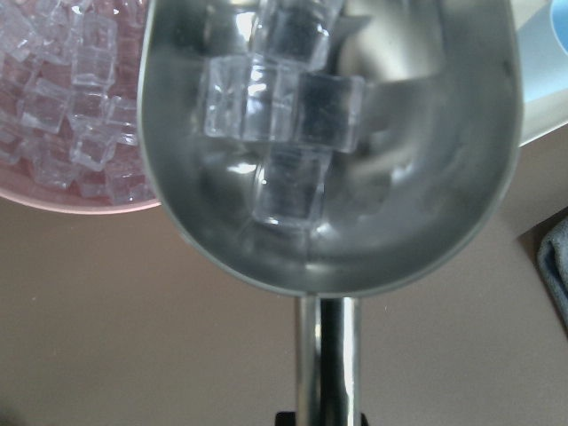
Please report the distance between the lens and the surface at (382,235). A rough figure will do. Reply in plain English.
Approximately 130mm.

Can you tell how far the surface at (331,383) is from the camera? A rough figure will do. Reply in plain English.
About 102mm from the camera.

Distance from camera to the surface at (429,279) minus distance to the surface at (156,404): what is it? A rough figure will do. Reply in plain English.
Around 67mm deeper.

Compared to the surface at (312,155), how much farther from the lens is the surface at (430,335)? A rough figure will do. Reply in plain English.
Close to 202mm.

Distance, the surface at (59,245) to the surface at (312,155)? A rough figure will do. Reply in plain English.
Looks like 218mm.

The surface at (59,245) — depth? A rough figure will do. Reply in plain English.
It's 275mm away.

